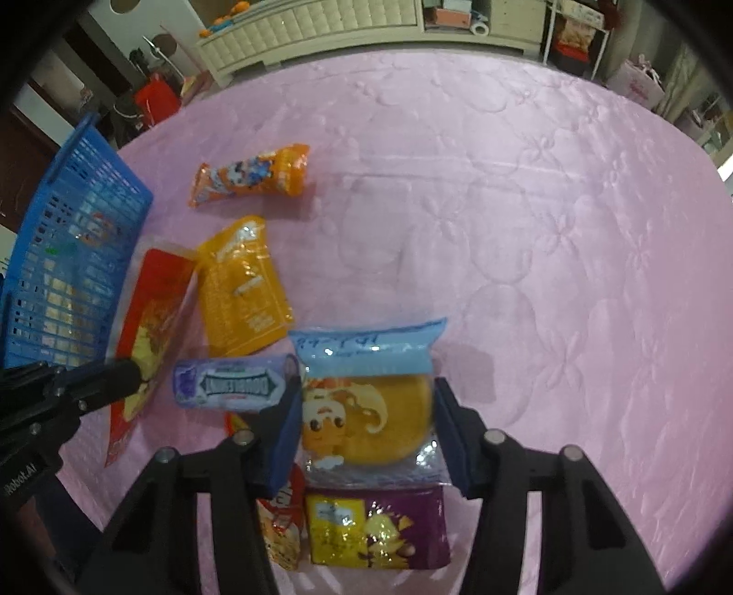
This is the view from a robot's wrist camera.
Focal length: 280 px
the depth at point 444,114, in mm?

162 mm

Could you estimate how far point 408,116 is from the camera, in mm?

167 mm

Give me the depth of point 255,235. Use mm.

161 mm

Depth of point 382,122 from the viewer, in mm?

169 mm

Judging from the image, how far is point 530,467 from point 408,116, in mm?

216 mm

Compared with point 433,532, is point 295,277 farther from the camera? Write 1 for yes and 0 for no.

1

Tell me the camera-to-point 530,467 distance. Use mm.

65 mm

